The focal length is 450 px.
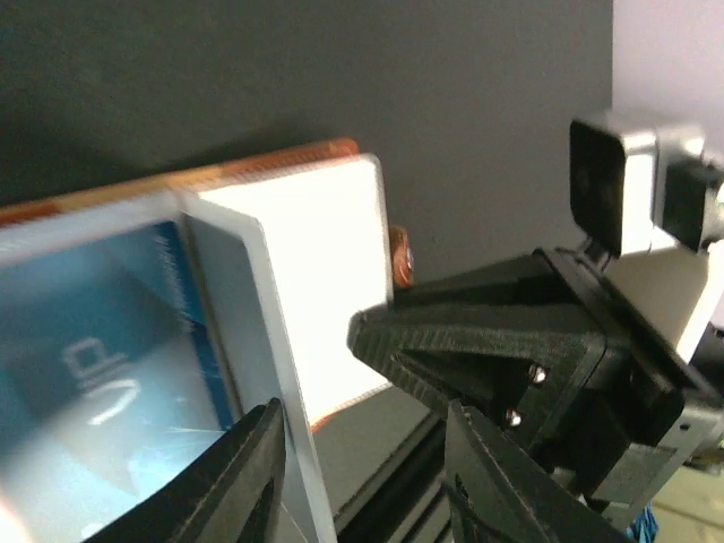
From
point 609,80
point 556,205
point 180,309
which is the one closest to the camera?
point 180,309

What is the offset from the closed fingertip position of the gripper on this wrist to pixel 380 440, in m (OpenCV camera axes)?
(0.008, 0.047, 0.120)

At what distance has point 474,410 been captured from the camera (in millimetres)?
87

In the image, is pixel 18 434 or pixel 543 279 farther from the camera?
pixel 543 279

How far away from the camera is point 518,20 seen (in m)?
0.295

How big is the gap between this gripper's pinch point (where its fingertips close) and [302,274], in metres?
0.063

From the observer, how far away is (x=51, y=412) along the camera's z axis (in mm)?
100

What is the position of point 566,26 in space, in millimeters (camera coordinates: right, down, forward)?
(169, -206, 365)

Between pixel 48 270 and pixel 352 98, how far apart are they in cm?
12.7

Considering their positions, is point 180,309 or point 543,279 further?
point 543,279

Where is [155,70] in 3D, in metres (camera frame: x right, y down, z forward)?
(-0.056, -0.056, 0.120)

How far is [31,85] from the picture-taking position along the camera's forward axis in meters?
0.100

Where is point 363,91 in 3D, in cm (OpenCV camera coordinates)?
(0.0, -7.6, 18.4)

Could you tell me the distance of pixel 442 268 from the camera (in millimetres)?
246

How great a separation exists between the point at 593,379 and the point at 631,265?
0.048 m

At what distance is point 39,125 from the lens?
10.1 cm

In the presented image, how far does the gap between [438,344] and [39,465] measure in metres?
0.117

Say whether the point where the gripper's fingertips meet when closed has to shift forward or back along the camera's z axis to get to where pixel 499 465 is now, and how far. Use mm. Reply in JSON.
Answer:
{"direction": "back", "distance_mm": 30}

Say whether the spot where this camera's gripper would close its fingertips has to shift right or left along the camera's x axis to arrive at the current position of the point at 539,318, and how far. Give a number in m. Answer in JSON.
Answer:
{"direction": "right", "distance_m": 0.060}

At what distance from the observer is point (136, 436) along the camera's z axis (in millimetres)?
114

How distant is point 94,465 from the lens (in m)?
0.108

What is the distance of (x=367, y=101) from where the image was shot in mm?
187

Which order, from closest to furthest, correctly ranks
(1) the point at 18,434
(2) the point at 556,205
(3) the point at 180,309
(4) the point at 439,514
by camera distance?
(1) the point at 18,434
(3) the point at 180,309
(4) the point at 439,514
(2) the point at 556,205

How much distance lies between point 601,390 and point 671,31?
0.552 m

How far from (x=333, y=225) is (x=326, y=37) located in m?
0.077

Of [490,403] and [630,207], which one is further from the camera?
[490,403]

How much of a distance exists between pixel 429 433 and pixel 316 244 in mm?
157
